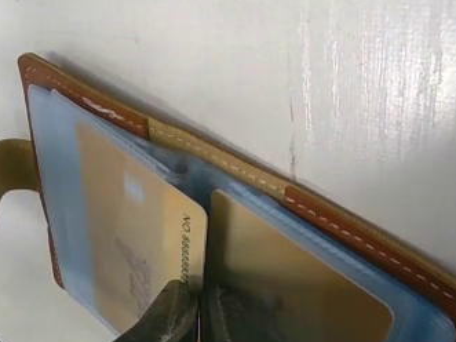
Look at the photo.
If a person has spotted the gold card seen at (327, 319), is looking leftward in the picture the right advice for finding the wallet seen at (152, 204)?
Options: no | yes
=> yes
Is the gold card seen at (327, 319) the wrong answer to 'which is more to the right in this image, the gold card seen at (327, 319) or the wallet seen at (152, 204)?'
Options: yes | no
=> no
